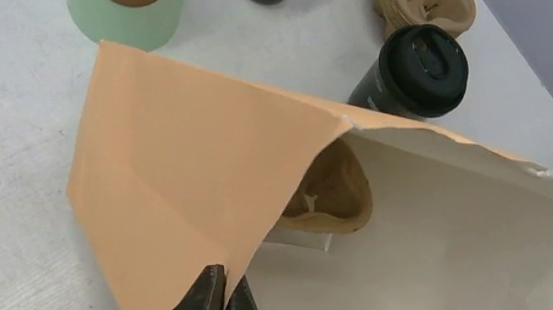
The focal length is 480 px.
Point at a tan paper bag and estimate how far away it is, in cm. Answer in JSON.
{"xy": [485, 274], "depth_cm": 29.4}
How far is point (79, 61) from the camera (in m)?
0.431
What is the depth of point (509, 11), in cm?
66.2
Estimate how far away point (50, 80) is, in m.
0.418
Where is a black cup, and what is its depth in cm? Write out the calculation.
Location: (418, 77)
Opposite edges: (376, 61), (465, 81)
Span in pixels = √((465 - 376)² + (81 - 61)²) = 91 px
Physical span ≈ 8.2 cm
Distance from the camera = focal length · physical span / span in pixels = 480 · 8.2 / 91 = 43.3 cm
